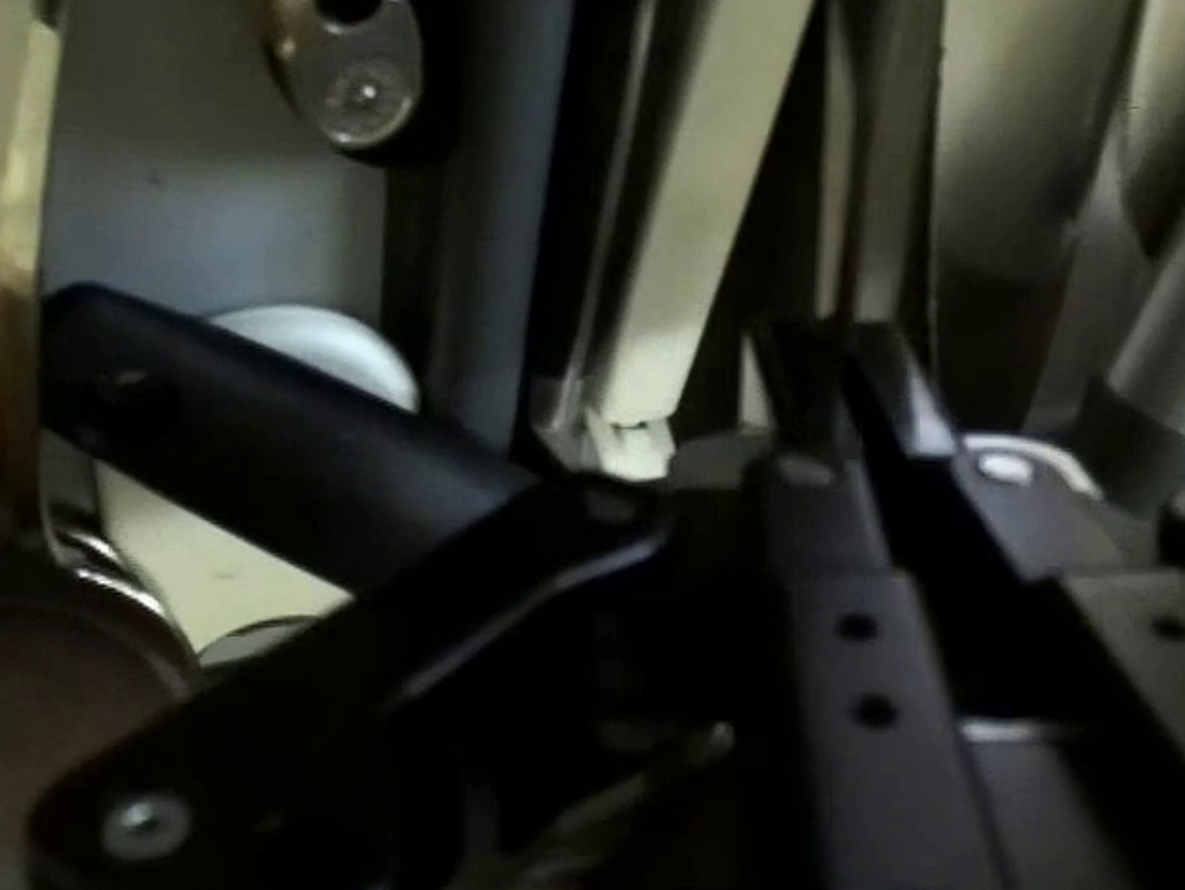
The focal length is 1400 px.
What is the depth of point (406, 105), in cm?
17.2
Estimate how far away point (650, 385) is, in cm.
22.3
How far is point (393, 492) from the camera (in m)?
0.191
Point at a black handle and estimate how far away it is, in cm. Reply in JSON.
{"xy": [321, 473], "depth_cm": 18.7}
